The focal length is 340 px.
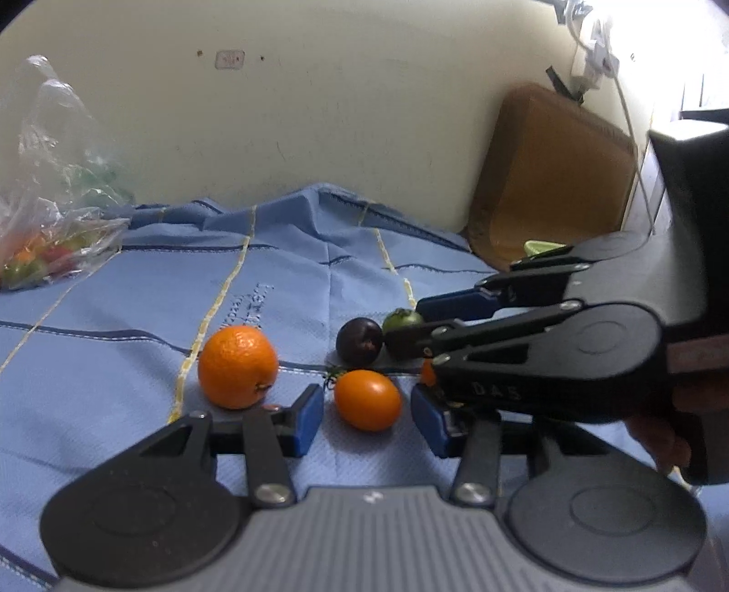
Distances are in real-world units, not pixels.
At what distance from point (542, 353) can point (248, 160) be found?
39.4 centimetres

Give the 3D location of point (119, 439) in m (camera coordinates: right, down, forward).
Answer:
(-0.123, 0.061, 0.121)

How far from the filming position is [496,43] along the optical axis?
337 mm

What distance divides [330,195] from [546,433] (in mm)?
382

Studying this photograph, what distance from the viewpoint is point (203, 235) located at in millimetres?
330

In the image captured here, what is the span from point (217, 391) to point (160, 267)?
0.196 metres

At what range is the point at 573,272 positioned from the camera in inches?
5.64

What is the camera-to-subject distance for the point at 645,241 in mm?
122

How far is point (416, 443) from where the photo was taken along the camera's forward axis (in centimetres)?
16.3

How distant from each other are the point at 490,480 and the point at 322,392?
0.093 m

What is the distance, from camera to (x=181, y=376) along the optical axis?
16.6 cm

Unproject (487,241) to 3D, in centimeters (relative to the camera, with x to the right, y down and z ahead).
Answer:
(17.0, -10.6, 47.7)

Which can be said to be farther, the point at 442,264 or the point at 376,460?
the point at 442,264

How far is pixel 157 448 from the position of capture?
0.225 ft

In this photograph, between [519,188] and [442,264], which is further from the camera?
[519,188]

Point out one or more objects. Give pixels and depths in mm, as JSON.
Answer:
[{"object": "small orange tomato", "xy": [368, 400], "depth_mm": 155}, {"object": "large orange", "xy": [238, 367], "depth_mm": 145}, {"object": "dark plum", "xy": [360, 343], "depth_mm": 194}, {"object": "blue cloth", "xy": [137, 328], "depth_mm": 189}]

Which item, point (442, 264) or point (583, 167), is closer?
point (442, 264)

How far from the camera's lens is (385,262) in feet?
1.164
